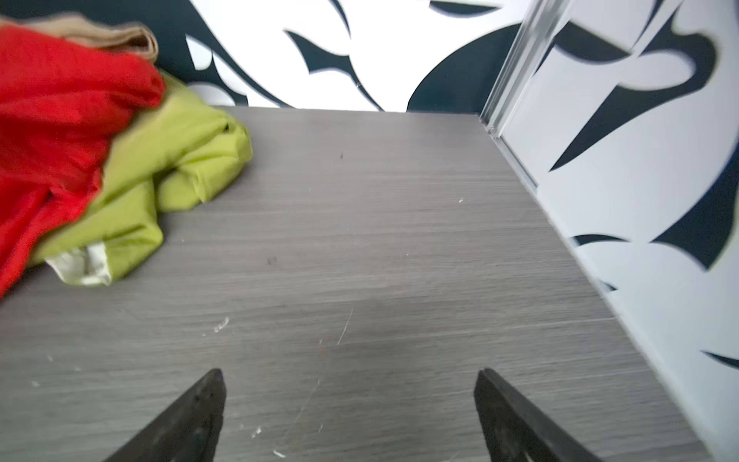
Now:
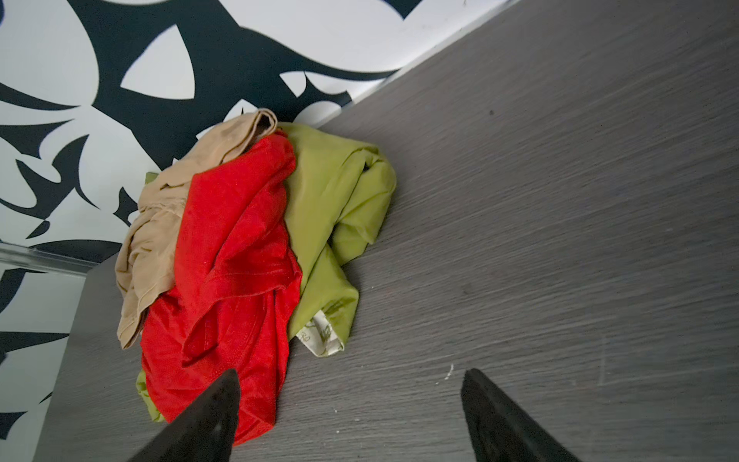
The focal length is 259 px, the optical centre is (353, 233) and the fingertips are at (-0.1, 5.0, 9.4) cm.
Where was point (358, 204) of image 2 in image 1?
[203, 155]
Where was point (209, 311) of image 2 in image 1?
out of view
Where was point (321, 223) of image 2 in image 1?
[152, 153]
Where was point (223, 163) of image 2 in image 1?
[65, 40]
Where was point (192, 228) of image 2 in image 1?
out of view
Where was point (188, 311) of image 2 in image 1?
out of view
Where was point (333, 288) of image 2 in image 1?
[131, 220]
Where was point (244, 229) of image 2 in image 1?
[47, 106]
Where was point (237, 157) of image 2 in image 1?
[88, 47]
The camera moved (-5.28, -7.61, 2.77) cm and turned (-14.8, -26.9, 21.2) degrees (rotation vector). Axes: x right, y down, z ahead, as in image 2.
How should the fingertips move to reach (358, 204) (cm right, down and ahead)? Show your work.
In image 1: (203, 155)
Lens distortion: small
Without the rotation = (203, 155) rotated by (14.8, 26.9, -21.2) degrees = (303, 131)
Shift in y = 131 - 204 = -73 px
Pixels from centre = 131 - 233 = -102 px
Depth = (focal length · move down - pixels from centre · move ahead) / shift = (259 · (-7.61) - (-102) · 2.77) / (-73) = (-1970.99 - (-282.54)) / (-73) = -1688.45 / (-73) = 23.1 cm
Right of the camera ≈ 0.5 cm
Down from the camera ≈ -2.4 cm
From the fingertips = (right, down, depth) - fingertips = (0.5, -2.4, 23.1) - (-0.1, 5.0, 9.4) = (0.6, -7.4, 13.7) cm
Between the fingers? no
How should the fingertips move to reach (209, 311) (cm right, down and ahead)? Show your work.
In image 1: out of view, so can't triangulate
Depth by eye ≈ 24.7 cm
Right of the camera ≈ -13.6 cm
Down from the camera ≈ 6.9 cm
From the fingertips = (right, down, depth) - fingertips = (-13.6, 6.9, 24.7) - (-0.1, 5.0, 9.4) = (-13.5, 1.9, 15.3) cm
Between the fingers? no
